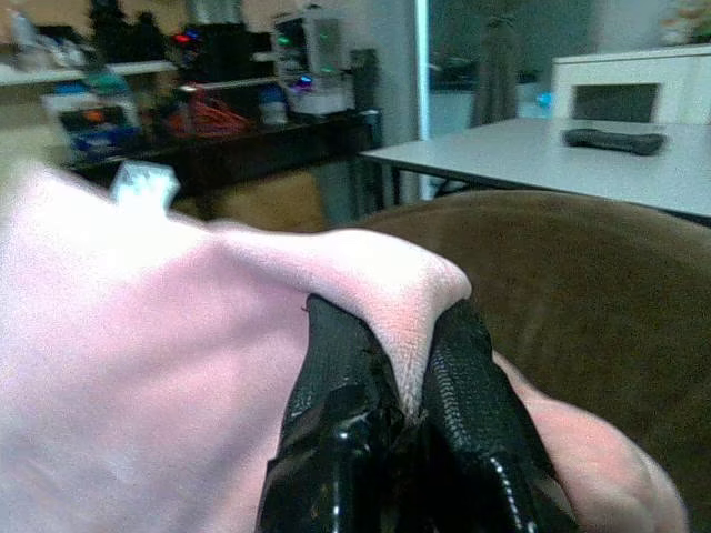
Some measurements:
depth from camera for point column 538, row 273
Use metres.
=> 0.624 metres
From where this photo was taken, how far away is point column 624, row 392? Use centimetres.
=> 50.6 centimetres
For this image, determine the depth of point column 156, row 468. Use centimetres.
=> 10.1 centimetres
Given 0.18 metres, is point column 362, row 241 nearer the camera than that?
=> yes
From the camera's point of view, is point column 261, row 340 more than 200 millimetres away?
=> no
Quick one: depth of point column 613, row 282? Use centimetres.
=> 54.9 centimetres
